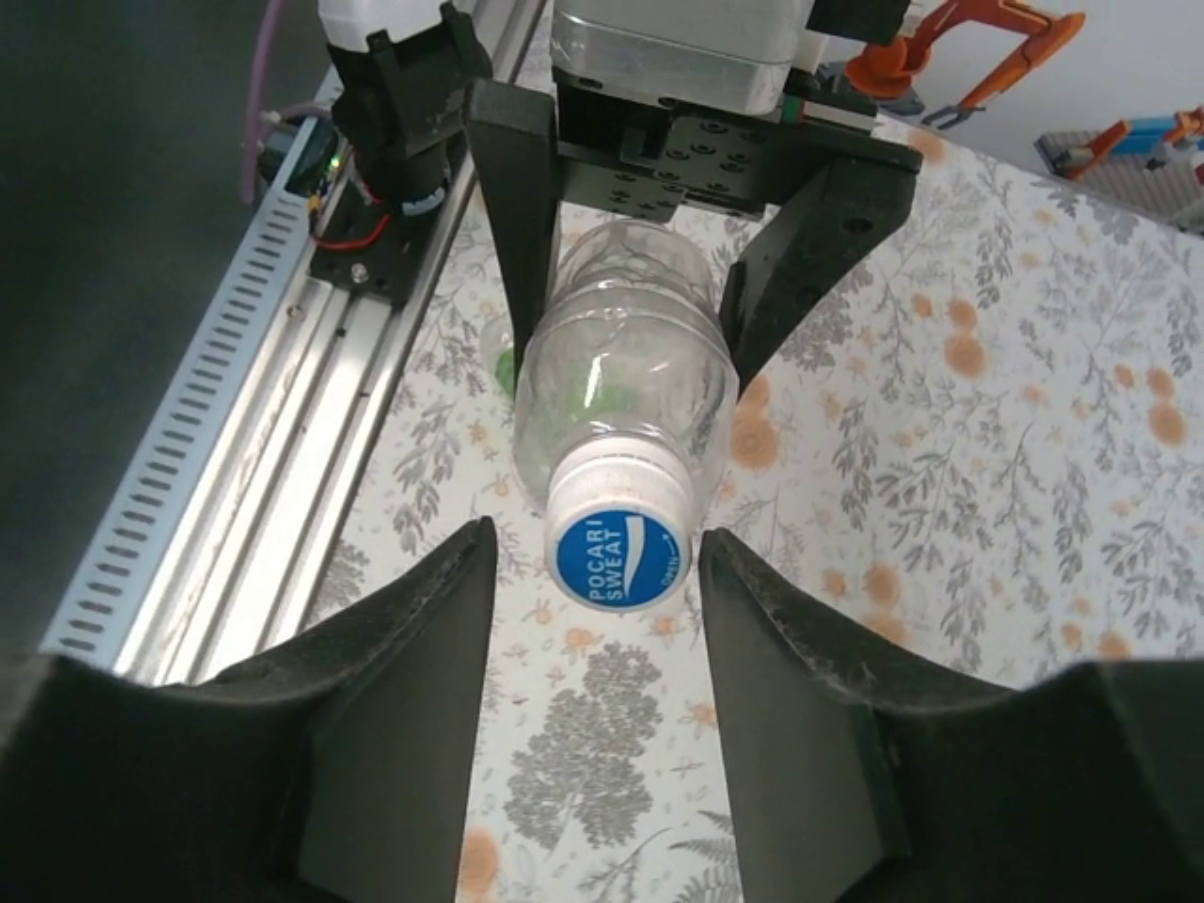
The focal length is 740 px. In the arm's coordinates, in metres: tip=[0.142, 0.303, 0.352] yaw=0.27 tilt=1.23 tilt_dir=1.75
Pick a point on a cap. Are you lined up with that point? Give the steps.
Cap: at (621, 497)
Going straight down, the gripper lands at: (597, 543)
Offset right in the picture ≈ 0.002 m
Offset up in the picture ≈ 0.007 m
Picture right, in the arm's axes = (cos(yaw), sin(yaw)) = (cos(0.27), sin(0.27)) = (0.964, 0.267)
Picture up, in the arm's axes = (-sin(yaw), cos(yaw)) = (-0.267, 0.964)
Move = offset right · picture right + offset up · picture up = 0.002 · (0.964, 0.267) + 0.007 · (-0.267, 0.964) = (0.000, 0.007) m
Target = tip + move = (0.142, 0.303) + (0.000, 0.007) = (0.142, 0.310) m
Distance to move = √(0.000² + 0.007²) = 0.007 m
Lined up (within 0.02 m)? 0.007 < 0.02, so yes
